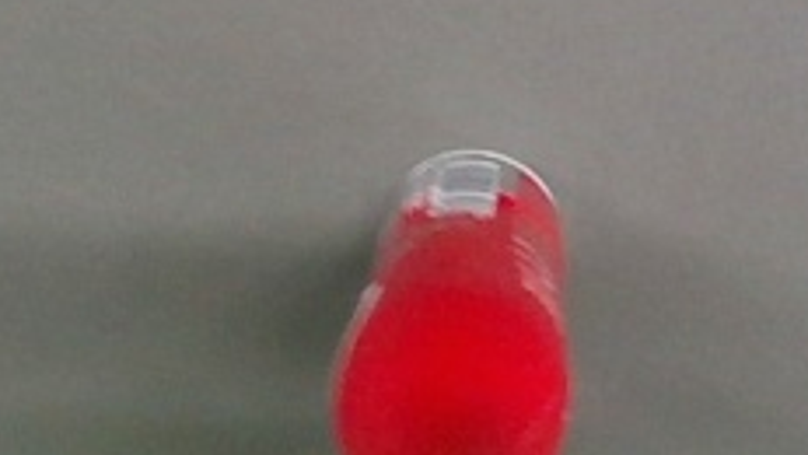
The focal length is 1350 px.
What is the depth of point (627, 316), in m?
0.407
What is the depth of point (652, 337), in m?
0.408
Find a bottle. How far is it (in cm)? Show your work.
Pixel: (456, 348)
Opposite edges: (337, 418), (564, 418)
Span in the image = 564 − 337 = 227 px
Physical span ≈ 4.7 cm
Distance = focal length × physical span ÷ span in the image = 1350 × 4.7 ÷ 227 = 28.0 cm
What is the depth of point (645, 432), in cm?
41.7
